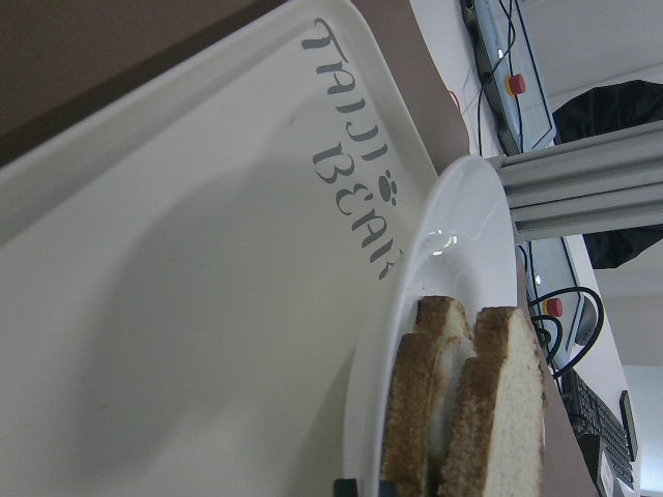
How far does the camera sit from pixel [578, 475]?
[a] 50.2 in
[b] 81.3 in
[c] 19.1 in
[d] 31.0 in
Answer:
c
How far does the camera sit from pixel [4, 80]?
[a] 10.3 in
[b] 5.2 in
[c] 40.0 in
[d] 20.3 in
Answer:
b
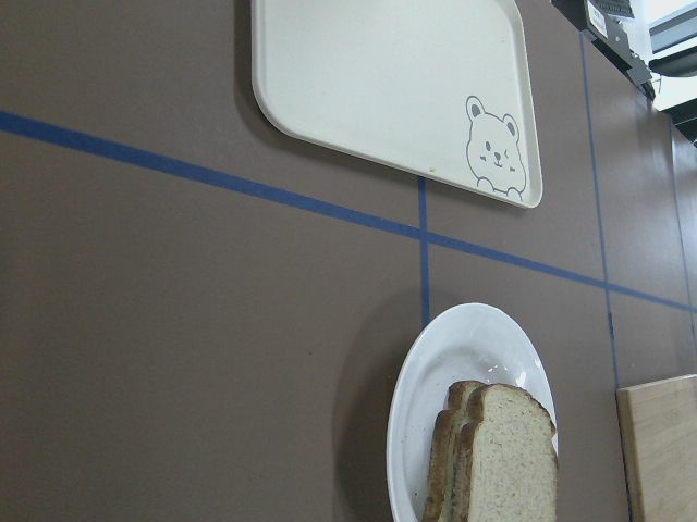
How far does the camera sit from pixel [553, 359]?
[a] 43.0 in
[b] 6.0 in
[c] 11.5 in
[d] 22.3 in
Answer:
d
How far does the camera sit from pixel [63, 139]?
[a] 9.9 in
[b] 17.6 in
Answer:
a
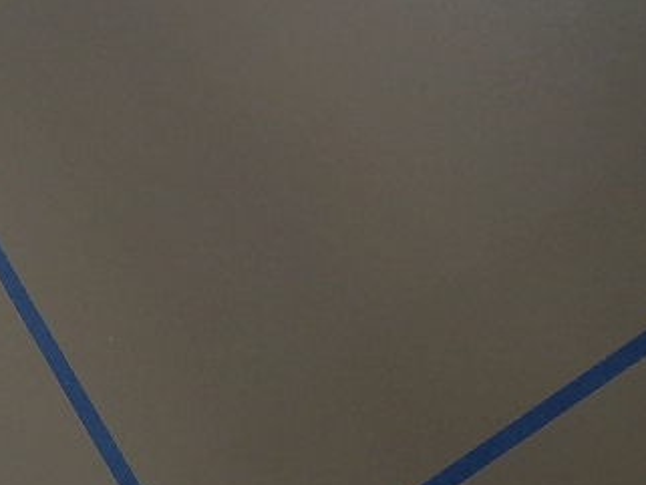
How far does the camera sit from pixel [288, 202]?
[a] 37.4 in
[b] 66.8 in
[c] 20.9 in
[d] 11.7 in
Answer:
c
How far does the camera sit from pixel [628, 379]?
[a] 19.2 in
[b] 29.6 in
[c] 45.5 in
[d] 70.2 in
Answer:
a
